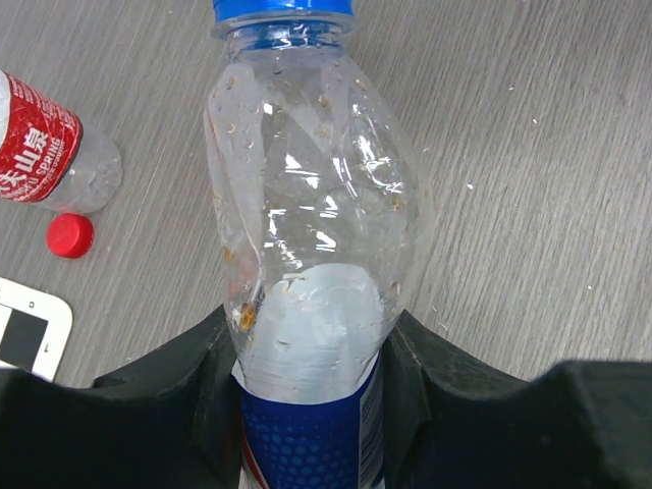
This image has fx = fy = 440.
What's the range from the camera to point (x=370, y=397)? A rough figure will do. The distance between the lens and point (x=370, y=397) is 10 cm.
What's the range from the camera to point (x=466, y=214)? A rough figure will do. The distance between the lens and point (x=466, y=214) is 24 cm.
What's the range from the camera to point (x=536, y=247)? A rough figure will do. The distance between the lens and point (x=536, y=247) is 23 cm.
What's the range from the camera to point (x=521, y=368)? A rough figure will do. The distance between the lens and point (x=521, y=368) is 22 cm.
